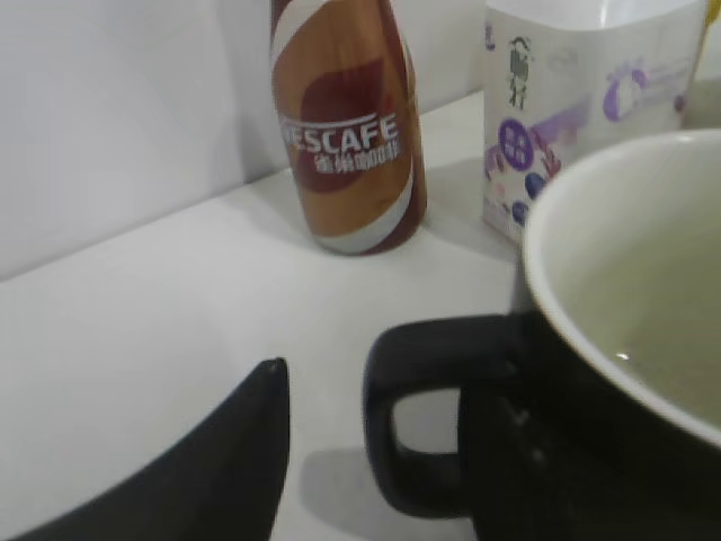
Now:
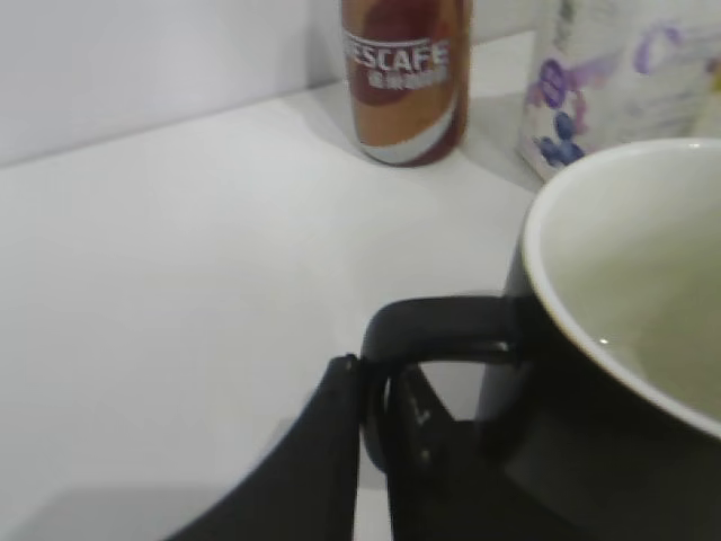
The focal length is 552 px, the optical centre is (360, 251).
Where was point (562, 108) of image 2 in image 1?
[532, 169]
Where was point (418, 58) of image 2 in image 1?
[366, 135]
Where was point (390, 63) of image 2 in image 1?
[336, 145]
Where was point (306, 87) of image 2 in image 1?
[244, 182]
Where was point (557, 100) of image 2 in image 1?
[524, 162]
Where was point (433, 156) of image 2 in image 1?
[396, 238]
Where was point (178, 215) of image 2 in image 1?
[110, 348]
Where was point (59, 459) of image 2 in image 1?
out of view
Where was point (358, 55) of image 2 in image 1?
[300, 141]
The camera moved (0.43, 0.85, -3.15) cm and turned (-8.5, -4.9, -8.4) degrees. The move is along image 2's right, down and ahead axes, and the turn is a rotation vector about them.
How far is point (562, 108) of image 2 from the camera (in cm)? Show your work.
Same point in image 1: (532, 169)
Lens distortion: small
With the camera's turn undone = (532, 169) rotated by (8.5, 4.9, 8.4) degrees = (609, 111)
Shift in x = 609 − 562 = 47 px
Pixels from centre = 609 − 360 = 249 px
Depth = (focal length × move right − pixels from centre × move ahead) ÷ shift = (552 × 0.43 − 249 × (-3.15)) ÷ 47 = (237.36 − (-784.35)) ÷ 47 = 1021.71 ÷ 47 = 21.7 cm
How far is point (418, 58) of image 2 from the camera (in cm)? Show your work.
Same point in image 1: (366, 135)
Lens distortion: small
With the camera's turn undone = (366, 135) rotated by (8.5, 4.9, 8.4) degrees = (439, 51)
Shift in x = 439 − 418 = 21 px
Pixels from centre = 439 − 360 = 79 px
Depth = (focal length × move right − pixels from centre × move ahead) ÷ shift = (552 × 0.43 − 79 × (-3.15)) ÷ 21 = (237.36 − (-248.85)) ÷ 21 = 486.21 ÷ 21 = 23.2 cm
